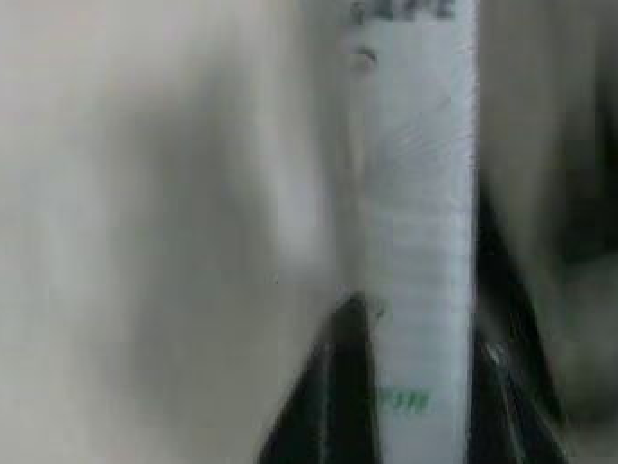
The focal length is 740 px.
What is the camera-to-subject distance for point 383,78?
2.69 inches

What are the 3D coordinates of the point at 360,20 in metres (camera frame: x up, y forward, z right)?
(0.020, 0.069, 0.005)

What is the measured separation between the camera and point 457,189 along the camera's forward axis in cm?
7.0

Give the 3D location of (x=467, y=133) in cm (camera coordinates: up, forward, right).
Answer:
(1.0, 7.1, 1.6)

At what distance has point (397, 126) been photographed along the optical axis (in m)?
0.07

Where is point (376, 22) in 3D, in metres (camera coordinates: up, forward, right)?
(0.020, 0.068, 0.006)

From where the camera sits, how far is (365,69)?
6.9cm

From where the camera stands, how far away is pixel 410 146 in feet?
0.23

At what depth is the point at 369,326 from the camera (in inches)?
2.85

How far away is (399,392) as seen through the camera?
0.233ft

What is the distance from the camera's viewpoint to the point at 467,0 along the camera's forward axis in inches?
2.72

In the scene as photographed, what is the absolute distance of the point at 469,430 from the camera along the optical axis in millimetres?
72
